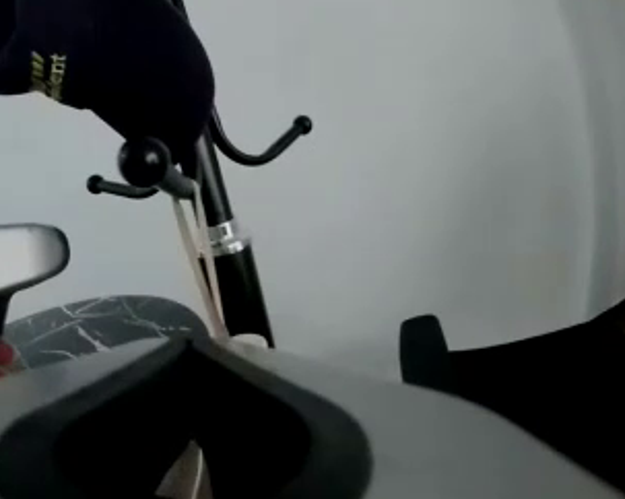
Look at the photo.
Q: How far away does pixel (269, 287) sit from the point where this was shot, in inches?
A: Around 36.2 inches.
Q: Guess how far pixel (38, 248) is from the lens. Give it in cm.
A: Around 8.9 centimetres.
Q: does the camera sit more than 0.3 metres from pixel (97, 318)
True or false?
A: True.
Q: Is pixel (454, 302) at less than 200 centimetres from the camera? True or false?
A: True.
